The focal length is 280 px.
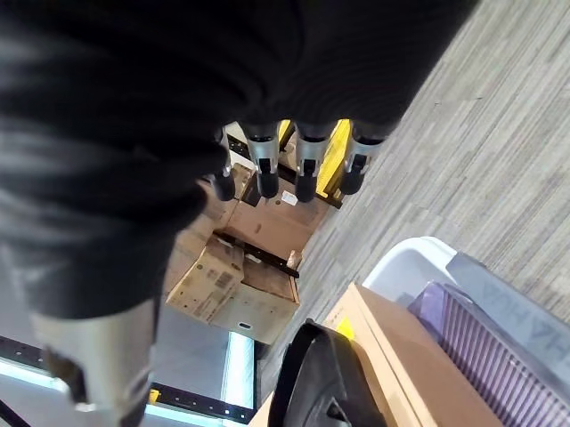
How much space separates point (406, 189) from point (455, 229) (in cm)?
34.3

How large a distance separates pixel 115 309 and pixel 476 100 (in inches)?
52.14

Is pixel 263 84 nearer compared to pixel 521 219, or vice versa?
pixel 263 84

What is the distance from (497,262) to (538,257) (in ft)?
0.286

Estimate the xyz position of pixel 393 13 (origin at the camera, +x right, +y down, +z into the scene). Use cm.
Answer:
(3.1, -5.3, 6.9)

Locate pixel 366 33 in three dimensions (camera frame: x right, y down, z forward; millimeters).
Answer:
(24, -47, 68)

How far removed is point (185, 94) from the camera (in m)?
0.060

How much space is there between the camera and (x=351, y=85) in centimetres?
8.5

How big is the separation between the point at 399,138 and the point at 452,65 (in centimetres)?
36.3

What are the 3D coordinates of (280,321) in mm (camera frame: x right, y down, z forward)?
(63, 543, 1605)

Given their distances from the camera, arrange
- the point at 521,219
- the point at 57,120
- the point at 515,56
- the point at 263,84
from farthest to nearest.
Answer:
the point at 515,56, the point at 521,219, the point at 263,84, the point at 57,120

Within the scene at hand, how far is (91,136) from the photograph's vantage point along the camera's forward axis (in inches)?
2.17

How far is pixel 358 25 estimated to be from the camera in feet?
0.215

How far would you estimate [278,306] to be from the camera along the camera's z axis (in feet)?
5.120

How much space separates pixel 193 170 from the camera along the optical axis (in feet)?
0.241

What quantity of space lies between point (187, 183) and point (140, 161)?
0.049 ft

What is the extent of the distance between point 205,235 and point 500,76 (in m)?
1.411

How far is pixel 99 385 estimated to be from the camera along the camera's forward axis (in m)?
0.079

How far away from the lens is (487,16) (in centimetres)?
115.8

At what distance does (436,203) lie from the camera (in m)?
0.966

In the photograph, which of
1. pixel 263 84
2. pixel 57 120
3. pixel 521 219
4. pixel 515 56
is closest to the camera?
pixel 57 120

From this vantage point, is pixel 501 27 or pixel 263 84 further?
pixel 501 27

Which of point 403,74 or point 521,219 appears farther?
point 521,219
